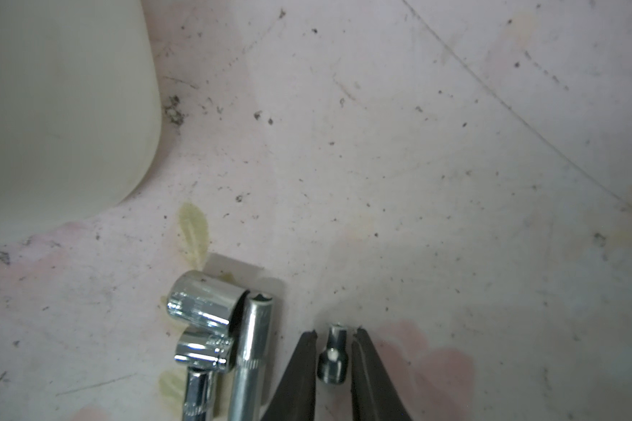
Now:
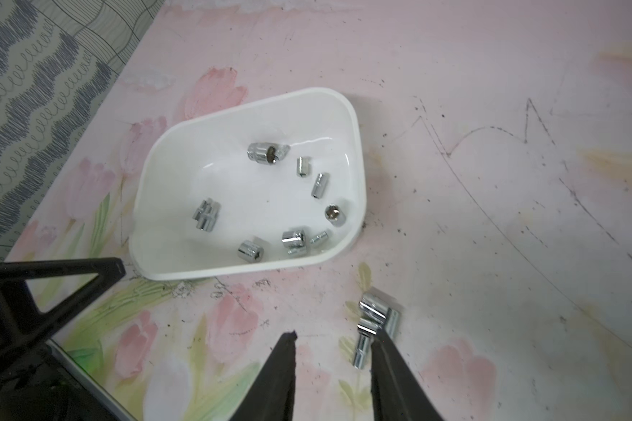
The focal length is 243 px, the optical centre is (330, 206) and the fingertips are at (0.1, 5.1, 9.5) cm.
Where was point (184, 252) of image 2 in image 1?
out of view
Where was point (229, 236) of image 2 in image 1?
out of view
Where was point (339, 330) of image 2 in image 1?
[156, 359]
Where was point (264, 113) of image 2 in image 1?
out of view
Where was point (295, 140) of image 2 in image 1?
out of view
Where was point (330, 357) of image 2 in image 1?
[146, 416]
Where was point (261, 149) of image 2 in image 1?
out of view
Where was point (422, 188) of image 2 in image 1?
[297, 4]
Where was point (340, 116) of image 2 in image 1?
out of view
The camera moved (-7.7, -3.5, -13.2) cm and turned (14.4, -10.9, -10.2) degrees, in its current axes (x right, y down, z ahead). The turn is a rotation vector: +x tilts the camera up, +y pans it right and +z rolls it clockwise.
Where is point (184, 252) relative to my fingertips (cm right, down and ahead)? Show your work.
Same point in image 1: out of view, so can't triangulate
Depth by eye ~ 29.2 cm
Right of the camera ~ -17.6 cm
Down from the camera ~ 5.1 cm
From the fingertips = (right, down, depth) - fingertips = (-17.6, 5.1, 29.2) - (0.1, 5.1, 9.5) = (-17.7, 0.0, 19.7) cm
Between the fingers? no
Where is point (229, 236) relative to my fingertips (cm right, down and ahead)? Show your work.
Same point in image 1: out of view, so can't triangulate
Depth by eye ~ 29.3 cm
Right of the camera ~ -12.2 cm
Down from the camera ~ 3.4 cm
From the fingertips = (right, down, depth) - fingertips = (-12.2, 3.4, 29.3) - (0.1, 5.1, 9.5) = (-12.3, -1.7, 19.8) cm
Between the fingers? no
